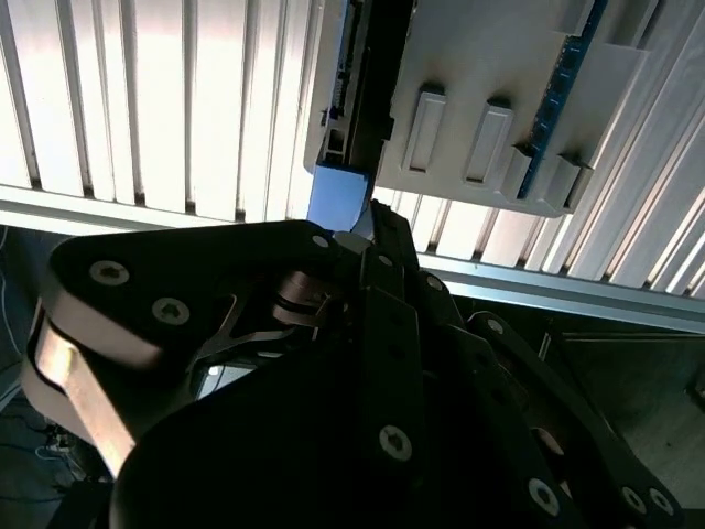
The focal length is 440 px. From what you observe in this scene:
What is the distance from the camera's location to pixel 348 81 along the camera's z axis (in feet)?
0.505

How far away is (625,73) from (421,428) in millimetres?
315

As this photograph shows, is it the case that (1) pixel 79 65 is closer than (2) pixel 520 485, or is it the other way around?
(2) pixel 520 485

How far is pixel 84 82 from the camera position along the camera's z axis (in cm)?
29.5

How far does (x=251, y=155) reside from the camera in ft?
1.060

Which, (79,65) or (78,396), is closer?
(78,396)

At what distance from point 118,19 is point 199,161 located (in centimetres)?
10.1

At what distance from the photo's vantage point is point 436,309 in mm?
113

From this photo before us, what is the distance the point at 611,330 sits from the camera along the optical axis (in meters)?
1.248

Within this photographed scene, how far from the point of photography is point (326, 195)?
17.2 cm

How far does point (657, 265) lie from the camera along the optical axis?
1.217ft

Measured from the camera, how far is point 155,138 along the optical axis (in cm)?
31.6

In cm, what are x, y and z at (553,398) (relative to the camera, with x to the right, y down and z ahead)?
(4.7, 3.2, 10.0)

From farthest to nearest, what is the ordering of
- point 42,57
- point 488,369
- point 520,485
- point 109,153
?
point 109,153
point 42,57
point 488,369
point 520,485

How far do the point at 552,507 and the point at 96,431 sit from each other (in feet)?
0.238

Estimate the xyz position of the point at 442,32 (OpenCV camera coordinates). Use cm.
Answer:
(5.7, -14.4, 27.1)

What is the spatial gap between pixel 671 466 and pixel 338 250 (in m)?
2.019

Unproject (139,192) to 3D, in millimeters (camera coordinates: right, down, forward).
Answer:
(-166, -54, 340)

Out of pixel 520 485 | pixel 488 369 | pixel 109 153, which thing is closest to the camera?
pixel 520 485

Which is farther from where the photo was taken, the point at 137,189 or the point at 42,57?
the point at 137,189

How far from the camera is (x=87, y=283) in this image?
0.234 feet

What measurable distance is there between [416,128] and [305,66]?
0.280 ft

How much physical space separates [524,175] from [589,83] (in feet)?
0.239
